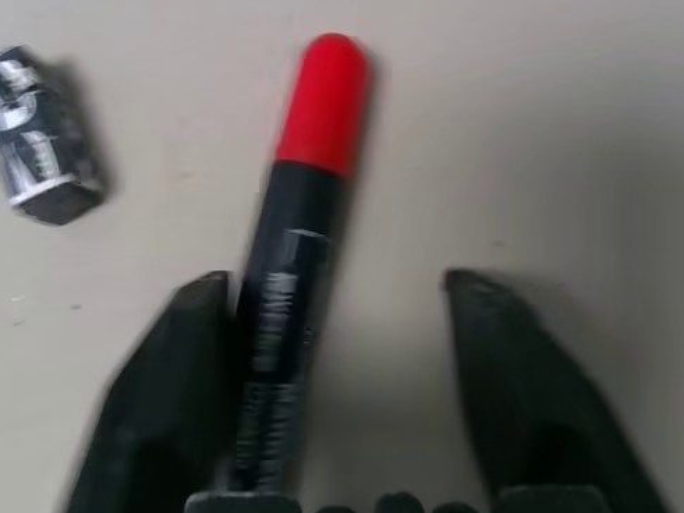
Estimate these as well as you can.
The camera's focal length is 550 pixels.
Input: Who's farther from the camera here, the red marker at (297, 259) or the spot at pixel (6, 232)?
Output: the spot at pixel (6, 232)
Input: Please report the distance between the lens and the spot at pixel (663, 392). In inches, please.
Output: 4.5 in
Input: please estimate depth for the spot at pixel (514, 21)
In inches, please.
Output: 5.1 in
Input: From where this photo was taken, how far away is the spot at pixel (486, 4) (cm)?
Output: 13.1 cm
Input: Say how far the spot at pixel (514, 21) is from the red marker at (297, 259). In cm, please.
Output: 7.5 cm
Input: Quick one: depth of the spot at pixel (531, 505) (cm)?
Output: 6.3 cm
